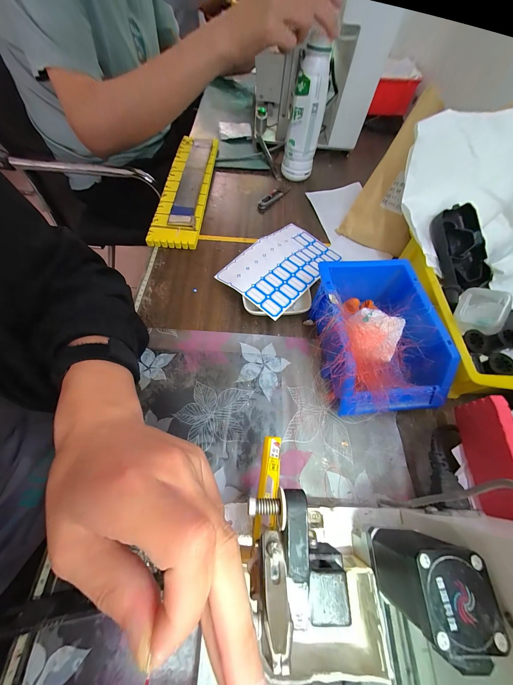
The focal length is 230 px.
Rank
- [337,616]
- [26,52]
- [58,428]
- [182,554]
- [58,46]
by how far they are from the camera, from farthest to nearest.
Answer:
[26,52] > [58,46] > [58,428] > [337,616] > [182,554]

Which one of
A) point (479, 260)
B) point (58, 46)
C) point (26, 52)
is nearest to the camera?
point (479, 260)

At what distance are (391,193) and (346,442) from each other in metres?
0.384

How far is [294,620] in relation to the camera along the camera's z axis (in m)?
0.110

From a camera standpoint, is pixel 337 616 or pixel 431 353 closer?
pixel 337 616

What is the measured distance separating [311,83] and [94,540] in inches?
24.95

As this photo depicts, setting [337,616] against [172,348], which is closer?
[337,616]

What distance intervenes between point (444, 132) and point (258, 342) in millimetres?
352

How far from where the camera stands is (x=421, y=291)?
27.1 cm

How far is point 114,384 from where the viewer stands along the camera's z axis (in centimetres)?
19.1

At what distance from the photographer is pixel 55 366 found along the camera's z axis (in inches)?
7.56

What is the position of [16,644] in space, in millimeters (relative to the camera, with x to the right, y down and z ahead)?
(-188, 236, 182)

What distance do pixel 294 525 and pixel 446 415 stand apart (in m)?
0.275

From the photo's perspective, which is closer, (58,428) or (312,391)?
(58,428)

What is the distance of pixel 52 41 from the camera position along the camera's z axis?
0.353 m

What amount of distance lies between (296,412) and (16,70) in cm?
90.1

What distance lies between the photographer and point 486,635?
0.397 feet

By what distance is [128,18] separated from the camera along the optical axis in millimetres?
505

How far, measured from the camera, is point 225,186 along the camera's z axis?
19.42 inches

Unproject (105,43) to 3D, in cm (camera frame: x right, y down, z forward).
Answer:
(-29.5, -58.6, 45.5)

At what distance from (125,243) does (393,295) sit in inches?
32.30

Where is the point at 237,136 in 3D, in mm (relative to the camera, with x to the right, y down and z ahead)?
(-52, -549, 620)

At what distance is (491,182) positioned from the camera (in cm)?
30.3
